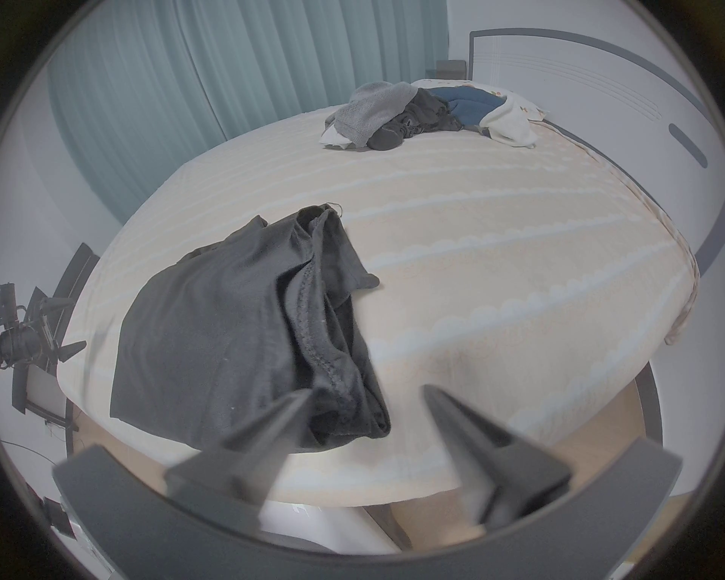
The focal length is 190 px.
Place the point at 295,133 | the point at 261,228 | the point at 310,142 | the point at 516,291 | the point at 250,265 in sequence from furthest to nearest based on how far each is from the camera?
the point at 295,133
the point at 310,142
the point at 261,228
the point at 250,265
the point at 516,291

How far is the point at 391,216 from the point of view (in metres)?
0.203

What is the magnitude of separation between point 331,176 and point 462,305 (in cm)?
26.6

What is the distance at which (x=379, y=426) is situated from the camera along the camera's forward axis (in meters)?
0.099

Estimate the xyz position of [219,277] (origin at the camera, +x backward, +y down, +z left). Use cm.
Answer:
(-15.8, -1.2, 13.3)

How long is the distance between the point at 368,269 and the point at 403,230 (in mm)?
60

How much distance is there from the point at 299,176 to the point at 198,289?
242 millimetres

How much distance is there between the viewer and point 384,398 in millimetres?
110

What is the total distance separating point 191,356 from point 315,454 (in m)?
0.125

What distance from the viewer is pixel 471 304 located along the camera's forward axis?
0.135m

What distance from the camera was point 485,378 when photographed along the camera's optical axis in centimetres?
10.7

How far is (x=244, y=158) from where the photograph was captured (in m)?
0.459

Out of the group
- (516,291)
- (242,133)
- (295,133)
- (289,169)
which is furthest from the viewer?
(242,133)

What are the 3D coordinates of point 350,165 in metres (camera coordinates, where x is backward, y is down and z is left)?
(-0.289, -0.205, 0.019)

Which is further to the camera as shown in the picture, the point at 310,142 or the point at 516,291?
the point at 310,142

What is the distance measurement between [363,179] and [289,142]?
38.1 cm

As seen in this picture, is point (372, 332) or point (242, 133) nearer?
point (372, 332)

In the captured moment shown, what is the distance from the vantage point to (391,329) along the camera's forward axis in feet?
0.444

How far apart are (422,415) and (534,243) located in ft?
0.644

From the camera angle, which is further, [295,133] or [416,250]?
[295,133]

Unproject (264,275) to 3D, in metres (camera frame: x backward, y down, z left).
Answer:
(-0.155, -0.013, 0.082)

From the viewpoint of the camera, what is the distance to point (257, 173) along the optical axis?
34.9 centimetres

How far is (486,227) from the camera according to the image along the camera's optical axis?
178mm
